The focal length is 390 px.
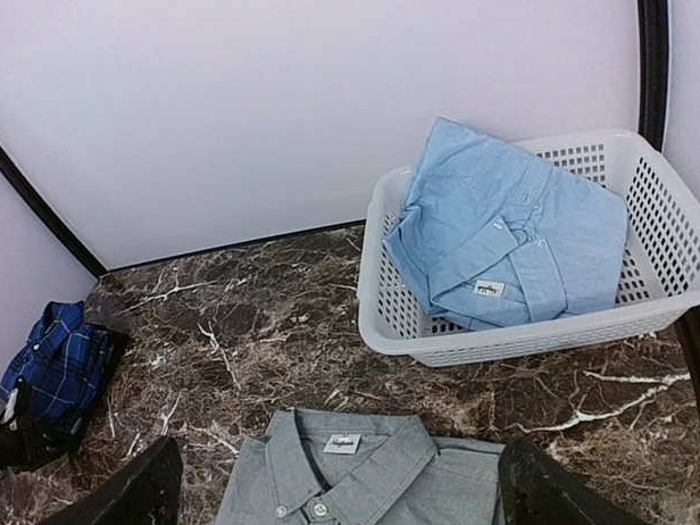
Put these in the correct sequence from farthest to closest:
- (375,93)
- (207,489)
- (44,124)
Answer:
(44,124) → (375,93) → (207,489)

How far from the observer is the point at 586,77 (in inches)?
15.65

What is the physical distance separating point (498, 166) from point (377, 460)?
34.2cm

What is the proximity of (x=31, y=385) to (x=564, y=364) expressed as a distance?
2.425 feet

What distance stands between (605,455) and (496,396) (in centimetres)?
12.4

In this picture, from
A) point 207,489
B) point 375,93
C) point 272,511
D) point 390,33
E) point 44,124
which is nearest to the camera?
point 272,511

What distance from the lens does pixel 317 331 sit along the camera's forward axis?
0.488m

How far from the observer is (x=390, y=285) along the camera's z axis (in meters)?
0.395

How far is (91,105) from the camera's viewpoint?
1.752 ft

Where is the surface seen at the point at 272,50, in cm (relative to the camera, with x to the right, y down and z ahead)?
(-10.0, -27.5, 44.8)

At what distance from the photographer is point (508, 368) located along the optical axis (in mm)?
362

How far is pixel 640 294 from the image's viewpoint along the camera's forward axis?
1.129 ft

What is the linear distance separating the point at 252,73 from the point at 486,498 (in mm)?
551

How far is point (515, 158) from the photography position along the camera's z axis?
1.372 feet

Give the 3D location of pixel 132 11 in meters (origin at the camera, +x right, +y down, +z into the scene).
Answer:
(-0.304, -0.355, 0.410)

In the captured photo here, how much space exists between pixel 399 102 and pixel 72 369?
2.177 feet

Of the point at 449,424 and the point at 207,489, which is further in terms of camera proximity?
the point at 207,489

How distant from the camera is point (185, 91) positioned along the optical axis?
50.5 cm

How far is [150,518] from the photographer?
0.073 metres

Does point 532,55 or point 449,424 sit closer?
point 449,424

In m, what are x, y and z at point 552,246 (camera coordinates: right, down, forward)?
(0.236, -0.019, 0.412)

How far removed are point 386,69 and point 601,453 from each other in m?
0.483

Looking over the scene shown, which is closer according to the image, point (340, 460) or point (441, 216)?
point (340, 460)
